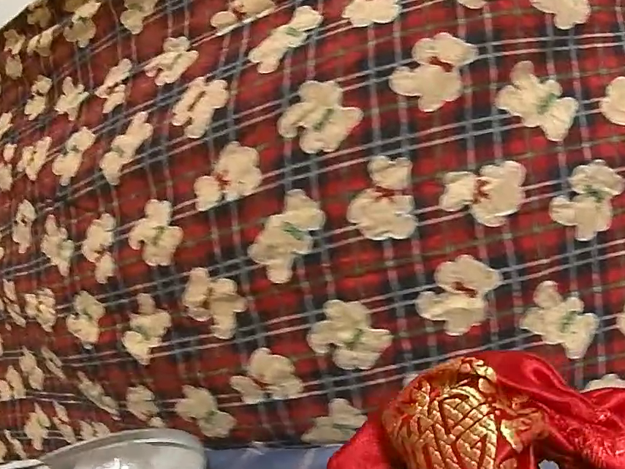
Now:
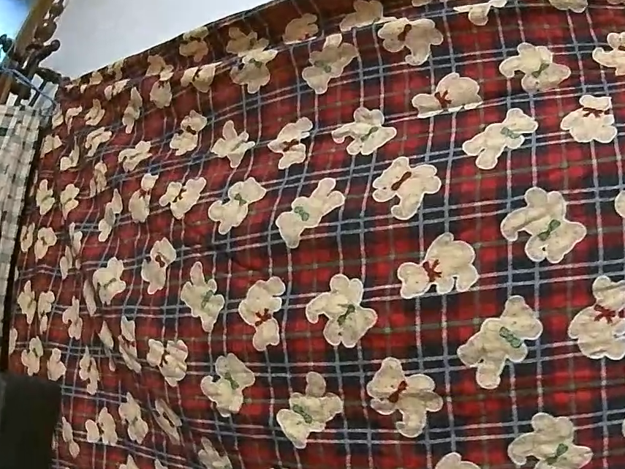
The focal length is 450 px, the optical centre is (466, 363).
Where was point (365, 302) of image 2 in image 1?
[172, 221]
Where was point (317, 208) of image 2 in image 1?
[130, 143]
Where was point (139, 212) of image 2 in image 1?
[5, 181]
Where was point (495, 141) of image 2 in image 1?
[279, 43]
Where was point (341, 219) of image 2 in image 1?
[149, 148]
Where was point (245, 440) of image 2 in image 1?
[107, 366]
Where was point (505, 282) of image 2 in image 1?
[284, 178]
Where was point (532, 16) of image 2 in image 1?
out of view
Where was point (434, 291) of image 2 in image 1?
[224, 199]
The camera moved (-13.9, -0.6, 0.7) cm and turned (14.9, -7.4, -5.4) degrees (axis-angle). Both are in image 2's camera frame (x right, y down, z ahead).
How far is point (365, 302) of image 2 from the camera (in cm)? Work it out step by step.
Match in image 1: (172, 221)
Lens distortion: too large to triangulate
Estimated depth: about 42.3 cm
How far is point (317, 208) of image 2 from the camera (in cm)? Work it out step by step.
Match in image 1: (130, 143)
Lens distortion: too large to triangulate
Estimated depth: about 43.3 cm
